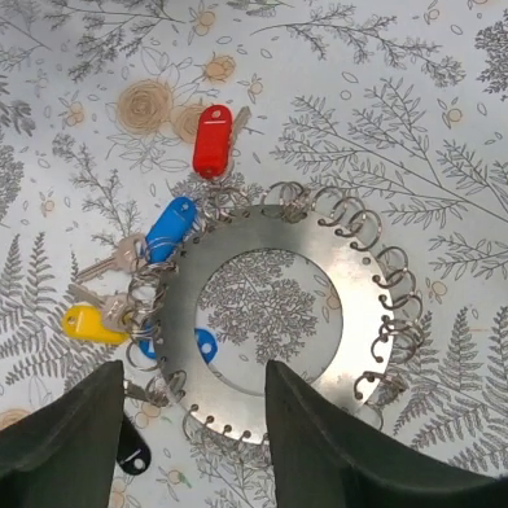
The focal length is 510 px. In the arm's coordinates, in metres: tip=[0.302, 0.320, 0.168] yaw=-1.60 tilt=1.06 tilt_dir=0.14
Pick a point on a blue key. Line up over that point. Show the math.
Blue key: pixel (175, 222)
Going straight down, the gripper lands at: (272, 381)
Error right in the image: about -0.056 m
Error up in the image: about 0.096 m
Image right, in the arm's axes = (cos(yaw), sin(yaw)) = (cos(-1.60), sin(-1.60)) = (-0.029, -1.000)
Image up, in the arm's axes = (-sin(yaw), cos(yaw)) = (1.000, -0.029)
Move = error right * image right + error up * image up = -0.056 * (-0.029, -1.000) + 0.096 * (1.000, -0.029) = (0.098, 0.053) m
New position = tip + move = (0.302, 0.320) + (0.098, 0.053) = (0.400, 0.373) m
Length of the move = sqrt(0.098^2 + 0.053^2) = 0.111 m
Lined up before the move (within 0.02 m)? 0.111 >= 0.02, so no
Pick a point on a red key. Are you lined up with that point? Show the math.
Red key: pixel (213, 144)
Going straight down, the gripper lands at: (272, 381)
Error right in the image: about -0.031 m
Error up in the image: about 0.144 m
Image right, in the arm's axes = (cos(yaw), sin(yaw)) = (cos(-1.60), sin(-1.60)) = (-0.029, -1.000)
Image up, in the arm's axes = (-sin(yaw), cos(yaw)) = (1.000, -0.029)
Move = error right * image right + error up * image up = -0.031 * (-0.029, -1.000) + 0.144 * (1.000, -0.029) = (0.145, 0.027) m
New position = tip + move = (0.302, 0.320) + (0.145, 0.027) = (0.447, 0.347) m
Length of the move = sqrt(0.145^2 + 0.027^2) = 0.147 m
Lined up (within 0.02 m)? 0.147 >= 0.02, so no
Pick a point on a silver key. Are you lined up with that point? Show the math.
Silver key: pixel (126, 258)
Going straight down, the gripper lands at: (272, 381)
Error right in the image: about -0.091 m
Error up in the image: about 0.078 m
Image right, in the arm's axes = (cos(yaw), sin(yaw)) = (cos(-1.60), sin(-1.60)) = (-0.029, -1.000)
Image up, in the arm's axes = (-sin(yaw), cos(yaw)) = (1.000, -0.029)
Move = error right * image right + error up * image up = -0.091 * (-0.029, -1.000) + 0.078 * (1.000, -0.029) = (0.081, 0.089) m
New position = tip + move = (0.302, 0.320) + (0.081, 0.089) = (0.383, 0.409) m
Length of the move = sqrt(0.081^2 + 0.089^2) = 0.120 m
Lined up (within 0.02 m)? 0.120 >= 0.02, so no
